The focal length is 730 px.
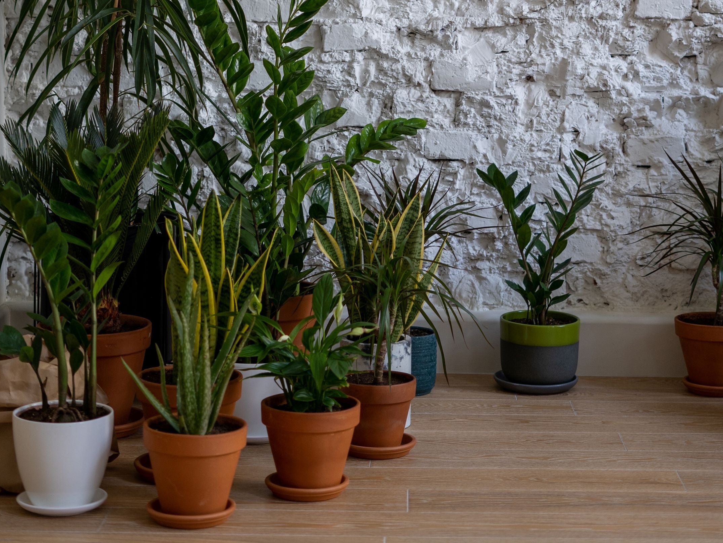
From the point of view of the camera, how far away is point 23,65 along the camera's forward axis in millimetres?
2967

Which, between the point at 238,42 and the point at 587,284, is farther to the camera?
the point at 587,284

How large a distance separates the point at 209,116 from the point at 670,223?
1923 millimetres

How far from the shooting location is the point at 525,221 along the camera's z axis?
2.70 meters

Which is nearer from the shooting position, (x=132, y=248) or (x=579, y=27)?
(x=132, y=248)

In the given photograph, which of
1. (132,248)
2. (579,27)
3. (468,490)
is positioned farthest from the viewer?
(579,27)

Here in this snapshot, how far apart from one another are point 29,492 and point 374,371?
36.0 inches

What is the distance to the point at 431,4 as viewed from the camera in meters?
2.95

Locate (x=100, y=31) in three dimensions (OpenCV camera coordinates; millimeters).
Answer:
(-738, -680, 2101)

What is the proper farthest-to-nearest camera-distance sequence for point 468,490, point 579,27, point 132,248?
1. point 579,27
2. point 132,248
3. point 468,490

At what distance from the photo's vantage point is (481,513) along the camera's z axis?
68.1 inches

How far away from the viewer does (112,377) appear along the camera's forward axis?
7.24 feet

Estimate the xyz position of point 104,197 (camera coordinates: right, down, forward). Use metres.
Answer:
(-0.61, -0.18, 1.77)

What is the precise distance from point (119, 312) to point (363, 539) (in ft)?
4.14

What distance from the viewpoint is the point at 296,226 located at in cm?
240

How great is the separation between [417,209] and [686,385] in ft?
4.34

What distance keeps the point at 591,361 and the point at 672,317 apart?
0.39 meters

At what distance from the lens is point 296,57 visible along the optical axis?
2221mm

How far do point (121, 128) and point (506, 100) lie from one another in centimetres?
149

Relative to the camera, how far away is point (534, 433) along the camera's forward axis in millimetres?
2299

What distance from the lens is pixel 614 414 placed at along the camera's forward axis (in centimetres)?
249

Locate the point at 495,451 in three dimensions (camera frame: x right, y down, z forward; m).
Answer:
(0.39, 0.53, 2.14)
